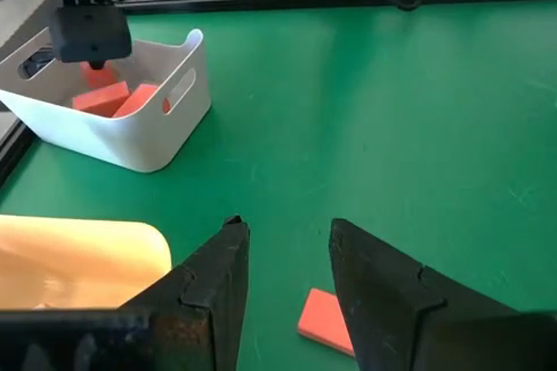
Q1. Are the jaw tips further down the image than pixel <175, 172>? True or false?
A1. True

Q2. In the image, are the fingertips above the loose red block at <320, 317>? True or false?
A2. True

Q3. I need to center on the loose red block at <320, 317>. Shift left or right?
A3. Right

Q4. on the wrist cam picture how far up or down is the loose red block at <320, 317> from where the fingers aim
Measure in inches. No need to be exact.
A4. 5 inches down

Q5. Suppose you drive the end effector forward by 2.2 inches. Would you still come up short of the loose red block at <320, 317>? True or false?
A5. True

